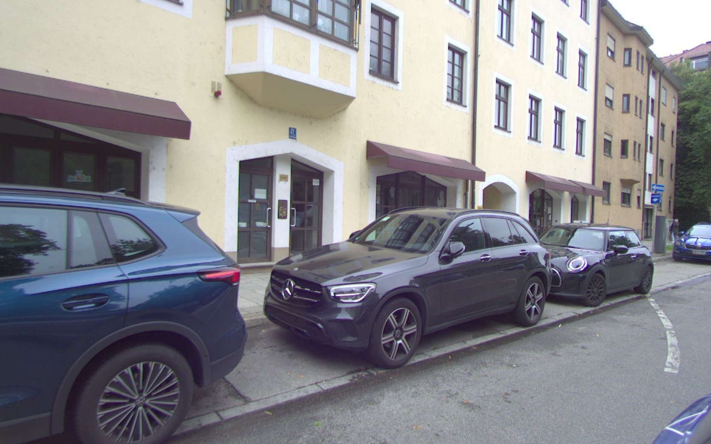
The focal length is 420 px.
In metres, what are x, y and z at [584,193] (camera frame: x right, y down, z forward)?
(12.15, -1.45, 22.80)

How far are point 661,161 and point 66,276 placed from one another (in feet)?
132

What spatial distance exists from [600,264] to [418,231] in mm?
3661

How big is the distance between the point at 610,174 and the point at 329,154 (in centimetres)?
2156

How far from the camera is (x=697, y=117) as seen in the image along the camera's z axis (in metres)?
42.3

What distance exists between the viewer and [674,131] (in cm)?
3640

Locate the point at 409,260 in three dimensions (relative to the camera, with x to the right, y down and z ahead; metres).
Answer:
(0.55, 0.38, 4.36)

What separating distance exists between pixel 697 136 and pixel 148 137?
5015cm

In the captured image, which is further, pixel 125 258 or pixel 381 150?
pixel 381 150

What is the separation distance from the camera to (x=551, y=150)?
1955 centimetres

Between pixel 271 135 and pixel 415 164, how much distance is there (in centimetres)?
422

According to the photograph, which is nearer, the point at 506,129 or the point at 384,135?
the point at 384,135

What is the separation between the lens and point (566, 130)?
68.1 ft

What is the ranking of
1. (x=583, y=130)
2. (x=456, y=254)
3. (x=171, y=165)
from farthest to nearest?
(x=583, y=130) > (x=171, y=165) > (x=456, y=254)

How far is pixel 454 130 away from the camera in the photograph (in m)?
14.2

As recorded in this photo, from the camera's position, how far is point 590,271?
7594 millimetres

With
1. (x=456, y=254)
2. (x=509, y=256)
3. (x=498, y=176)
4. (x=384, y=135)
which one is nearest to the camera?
(x=456, y=254)

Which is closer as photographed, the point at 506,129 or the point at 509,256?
the point at 509,256

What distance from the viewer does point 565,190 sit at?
20.8 m

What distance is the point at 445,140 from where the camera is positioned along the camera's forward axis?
13.9 meters

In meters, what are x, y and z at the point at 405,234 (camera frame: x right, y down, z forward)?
(0.78, 0.19, 6.63)

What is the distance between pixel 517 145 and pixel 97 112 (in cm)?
1534

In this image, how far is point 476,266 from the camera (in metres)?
5.16
